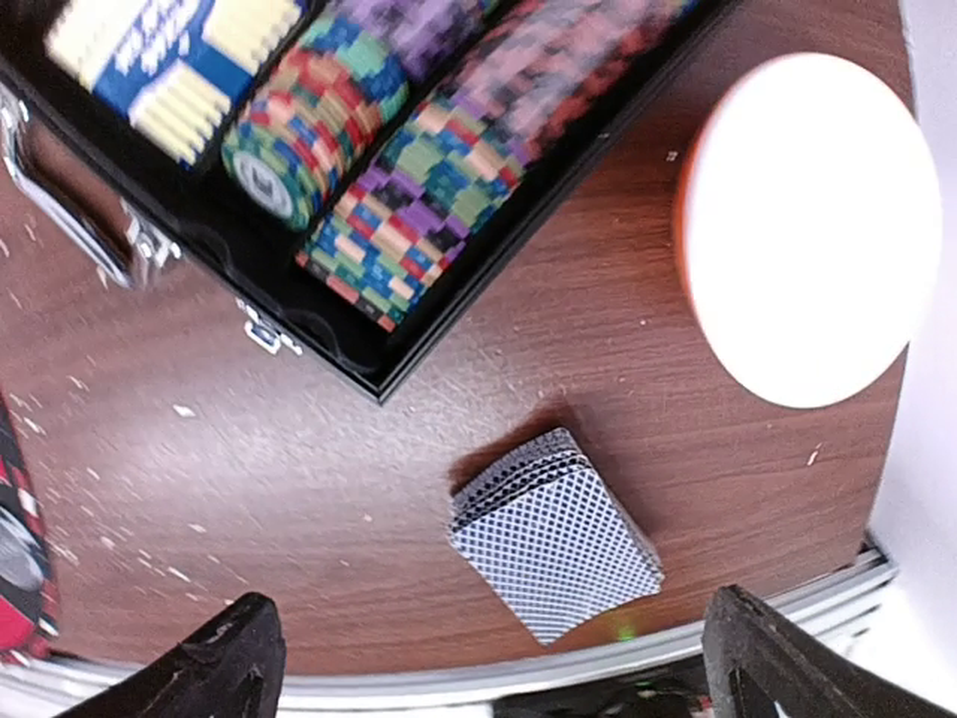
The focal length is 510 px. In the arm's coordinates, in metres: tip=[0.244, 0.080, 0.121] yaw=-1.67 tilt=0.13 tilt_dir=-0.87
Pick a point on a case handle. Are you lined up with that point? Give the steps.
Case handle: pixel (135, 272)
Where the gripper would land: (464, 402)
Gap right in the image ≈ -0.133 m
Gap up in the image ≈ 0.062 m
Image right, in the arm's axes = (cos(yaw), sin(yaw)) = (cos(-1.67), sin(-1.67)) = (-0.099, -0.995)
Image up, in the arm's axes = (-sin(yaw), cos(yaw)) = (0.995, -0.099)
Move = gap right * image right + gap up * image up = -0.133 * (-0.099, -0.995) + 0.062 * (0.995, -0.099) = (0.075, 0.126) m
Goal = tip + move = (0.244, 0.080) + (0.075, 0.126) = (0.319, 0.206) m
Length of the move = sqrt(0.075^2 + 0.126^2) = 0.147 m
Lined up (within 0.02 m)? 0.147 >= 0.02, so no
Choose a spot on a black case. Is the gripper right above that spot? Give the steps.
Black case: pixel (204, 213)
Where the gripper would land: (464, 402)
Gap right in the image ≈ -0.085 m
Gap up in the image ≈ 0.081 m
Image right, in the arm's axes = (cos(yaw), sin(yaw)) = (cos(-1.67), sin(-1.67)) = (-0.099, -0.995)
Image up, in the arm's axes = (-sin(yaw), cos(yaw)) = (0.995, -0.099)
Move = gap right * image right + gap up * image up = -0.085 * (-0.099, -0.995) + 0.081 * (0.995, -0.099) = (0.089, 0.077) m
Goal = tip + move = (0.244, 0.080) + (0.089, 0.077) = (0.333, 0.157) m
Length of the move = sqrt(0.089^2 + 0.077^2) = 0.118 m
Lined up (within 0.02 m)? 0.118 >= 0.02, so no
